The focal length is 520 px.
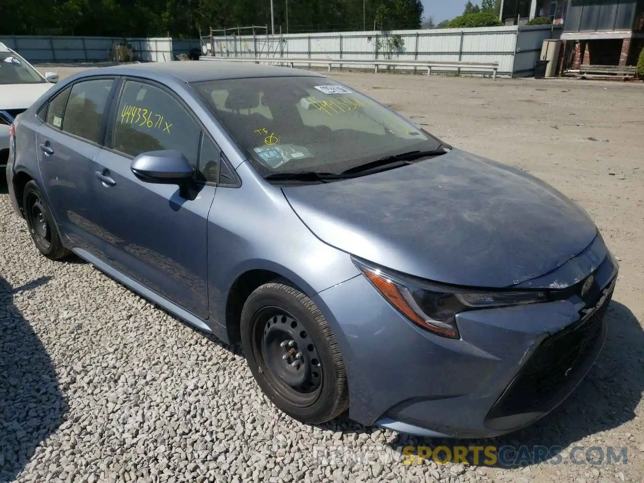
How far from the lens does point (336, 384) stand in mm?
2352

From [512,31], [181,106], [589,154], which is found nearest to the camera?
[181,106]

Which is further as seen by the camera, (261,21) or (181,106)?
(261,21)

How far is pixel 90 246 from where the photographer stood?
12.6 ft

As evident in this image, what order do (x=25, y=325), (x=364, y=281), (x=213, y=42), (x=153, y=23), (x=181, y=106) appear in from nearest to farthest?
1. (x=364, y=281)
2. (x=181, y=106)
3. (x=25, y=325)
4. (x=213, y=42)
5. (x=153, y=23)

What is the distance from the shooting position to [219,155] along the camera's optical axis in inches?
111

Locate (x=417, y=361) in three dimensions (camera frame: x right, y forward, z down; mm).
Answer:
(390, 2117, 490)

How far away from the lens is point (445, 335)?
6.93 ft

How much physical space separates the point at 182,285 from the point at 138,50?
50.2 metres

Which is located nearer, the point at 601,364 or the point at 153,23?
the point at 601,364

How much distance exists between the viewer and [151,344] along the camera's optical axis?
3393 mm

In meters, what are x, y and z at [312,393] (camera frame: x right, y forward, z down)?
(-0.05, 2.57, 0.75)

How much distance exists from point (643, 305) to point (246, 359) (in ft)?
9.44

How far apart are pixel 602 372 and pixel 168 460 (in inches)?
96.4

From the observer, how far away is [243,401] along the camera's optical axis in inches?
113

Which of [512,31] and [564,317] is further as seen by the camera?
[512,31]

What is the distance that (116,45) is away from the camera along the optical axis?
150 feet

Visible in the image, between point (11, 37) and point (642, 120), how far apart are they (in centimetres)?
4478

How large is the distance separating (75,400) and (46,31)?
54.1m

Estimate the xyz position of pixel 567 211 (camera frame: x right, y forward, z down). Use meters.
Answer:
(1.33, 2.82, -0.16)

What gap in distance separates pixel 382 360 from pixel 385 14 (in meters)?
61.8

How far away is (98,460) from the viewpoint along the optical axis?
2479 millimetres

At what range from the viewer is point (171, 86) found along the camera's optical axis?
10.3 feet
